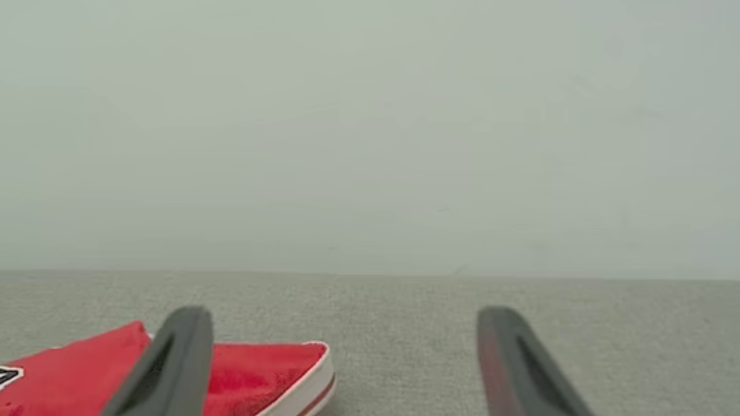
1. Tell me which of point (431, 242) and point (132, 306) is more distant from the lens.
point (431, 242)
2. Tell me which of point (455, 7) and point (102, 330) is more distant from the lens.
point (455, 7)
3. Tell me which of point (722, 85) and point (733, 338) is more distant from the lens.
point (722, 85)
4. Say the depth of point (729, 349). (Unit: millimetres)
386 mm
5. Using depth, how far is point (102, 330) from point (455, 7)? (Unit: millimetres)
370 mm
